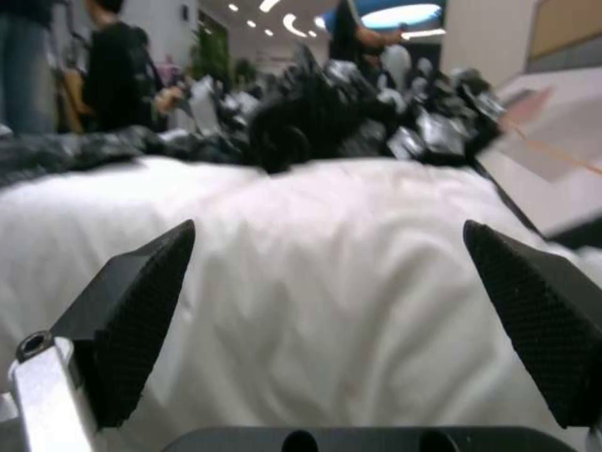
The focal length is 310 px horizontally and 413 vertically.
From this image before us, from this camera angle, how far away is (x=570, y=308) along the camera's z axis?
72 millimetres

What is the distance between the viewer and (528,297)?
86mm

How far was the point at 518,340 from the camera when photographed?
0.299 ft

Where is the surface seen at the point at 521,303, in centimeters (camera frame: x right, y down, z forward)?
(6.5, 1.7, 8.9)

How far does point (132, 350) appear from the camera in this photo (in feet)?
0.265

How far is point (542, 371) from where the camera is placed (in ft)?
0.269

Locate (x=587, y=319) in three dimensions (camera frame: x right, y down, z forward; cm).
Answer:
(6.6, 1.6, 6.9)

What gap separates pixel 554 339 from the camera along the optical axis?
0.078m

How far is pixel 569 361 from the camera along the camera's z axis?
0.073m

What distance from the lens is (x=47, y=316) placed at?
303mm

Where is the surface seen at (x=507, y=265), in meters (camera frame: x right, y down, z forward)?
(0.066, 0.009, 0.096)

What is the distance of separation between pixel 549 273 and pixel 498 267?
0.018m

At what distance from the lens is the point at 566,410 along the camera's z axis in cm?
7.4
